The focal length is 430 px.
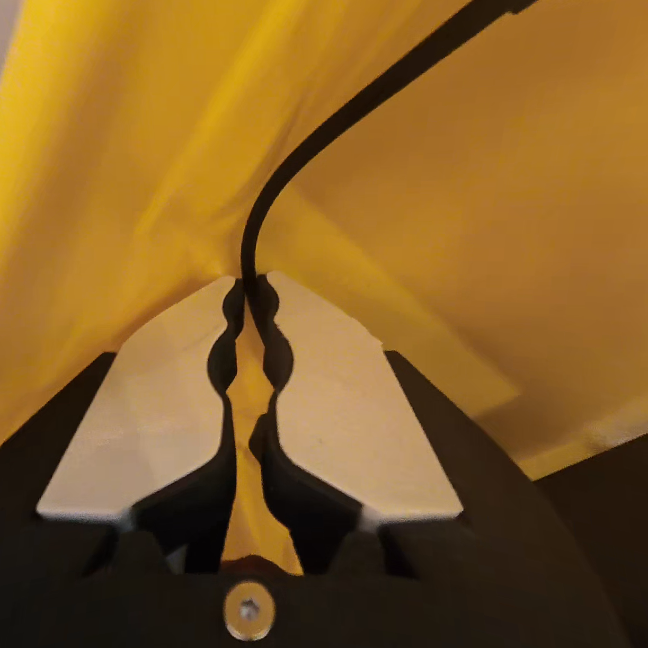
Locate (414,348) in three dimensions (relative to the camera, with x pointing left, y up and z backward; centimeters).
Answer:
(-2.8, -0.8, -15.0)

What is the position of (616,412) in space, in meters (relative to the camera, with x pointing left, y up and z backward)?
(-0.088, -0.027, -0.151)

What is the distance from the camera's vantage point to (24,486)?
2.36 inches

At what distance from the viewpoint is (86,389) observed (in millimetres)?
78

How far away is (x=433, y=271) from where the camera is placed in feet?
0.445

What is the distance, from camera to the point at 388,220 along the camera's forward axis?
5.09 inches

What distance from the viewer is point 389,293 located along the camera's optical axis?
141 mm

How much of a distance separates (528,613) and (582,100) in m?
0.108

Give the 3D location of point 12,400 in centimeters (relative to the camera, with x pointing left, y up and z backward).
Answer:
(5.7, -1.4, -7.0)

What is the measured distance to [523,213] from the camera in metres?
0.124

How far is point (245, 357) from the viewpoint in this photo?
0.153 meters

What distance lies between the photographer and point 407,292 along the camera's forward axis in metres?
0.140

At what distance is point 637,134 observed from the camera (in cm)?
11.3

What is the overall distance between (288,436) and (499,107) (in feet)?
0.313
